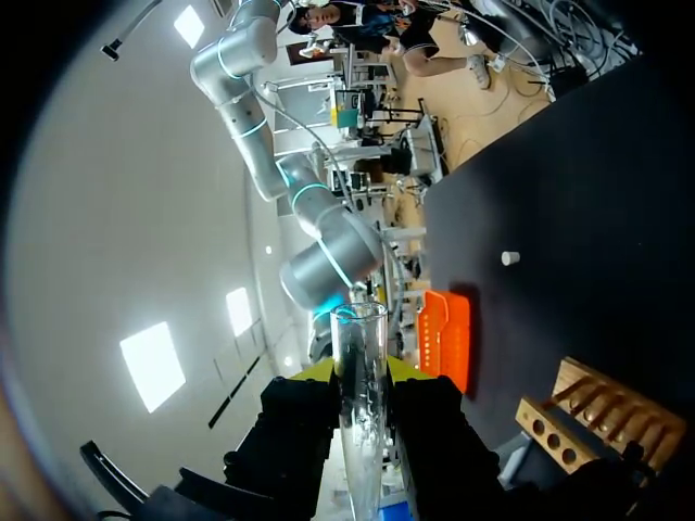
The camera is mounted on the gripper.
From the viewpoint of this photo, the spot at column 433, row 129 is 1.9 m away.
Of the spot at column 285, row 323 and the spot at column 236, row 167, the lower depth value goes to the spot at column 236, row 167.
By my estimate, the spot at column 163, row 302 is 1.4 m from the camera.
The estimated depth of the spot at column 203, row 178 from the camera is 2.2 m.
The camera depth at the spot at column 463, row 232 is 0.5 m.
The actual distance between the spot at column 203, row 178 and the spot at column 433, row 129 is close to 2.6 m.
The distance from the spot at column 236, row 167 to the spot at column 285, row 323 is 3.3 m.
